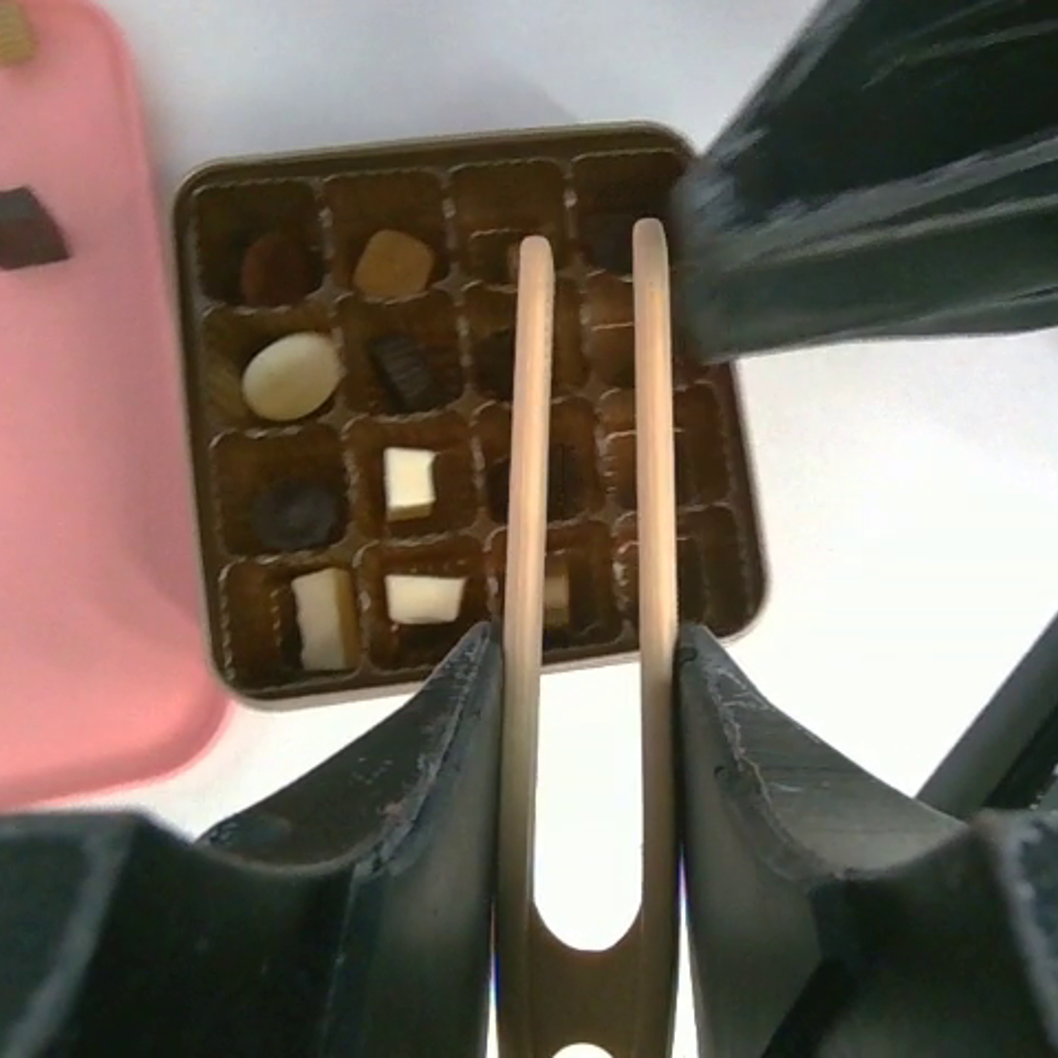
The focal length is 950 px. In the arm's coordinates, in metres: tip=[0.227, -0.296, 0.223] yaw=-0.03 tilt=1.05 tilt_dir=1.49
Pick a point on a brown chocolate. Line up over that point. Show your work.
Brown chocolate: pixel (9, 225)
Where the gripper would land: (550, 668)
Gap right in the image ≈ -0.194 m
Gap up in the image ≈ 0.158 m
Image right, in the arm's axes = (cos(yaw), sin(yaw)) = (cos(-0.03), sin(-0.03)) = (1.000, -0.030)
Image up, in the arm's axes = (-sin(yaw), cos(yaw)) = (0.030, 1.000)
Move = gap right · image right + gap up · image up = -0.194 · (1.000, -0.030) + 0.158 · (0.030, 1.000) = (-0.189, 0.164) m
Target = tip + move = (0.227, -0.296) + (-0.189, 0.164) = (0.038, -0.132) m
Distance to move = √((-0.189)² + 0.164²) = 0.250 m
Lined up before the move (within 0.02 m)? 0.250 ≥ 0.02, so no
